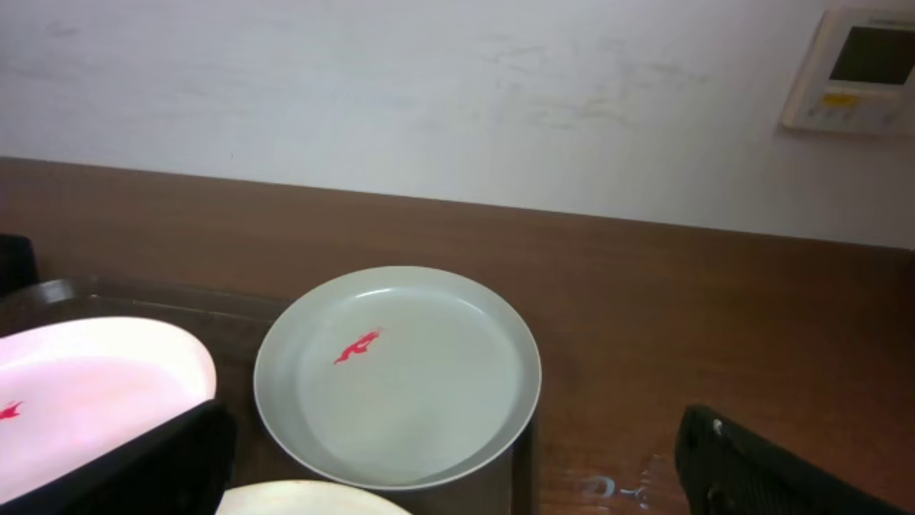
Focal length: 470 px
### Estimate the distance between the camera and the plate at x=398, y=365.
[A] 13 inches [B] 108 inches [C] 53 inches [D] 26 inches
A

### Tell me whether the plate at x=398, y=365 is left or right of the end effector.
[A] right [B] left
B

